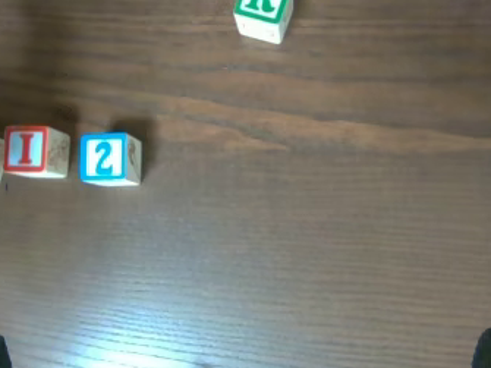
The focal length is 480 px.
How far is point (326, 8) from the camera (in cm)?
31.3
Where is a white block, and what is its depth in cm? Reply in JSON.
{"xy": [110, 151], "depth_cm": 29.2}
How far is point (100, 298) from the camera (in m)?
0.317
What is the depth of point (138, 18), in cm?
33.0
